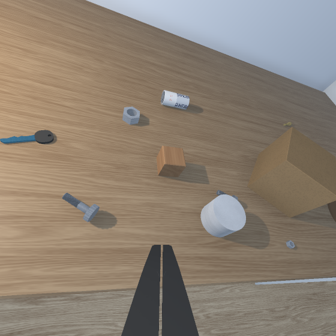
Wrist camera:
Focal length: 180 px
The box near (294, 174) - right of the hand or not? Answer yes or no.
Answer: yes
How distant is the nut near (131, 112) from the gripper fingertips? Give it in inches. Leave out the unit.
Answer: 10.2
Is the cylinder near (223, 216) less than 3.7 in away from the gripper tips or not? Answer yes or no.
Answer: no
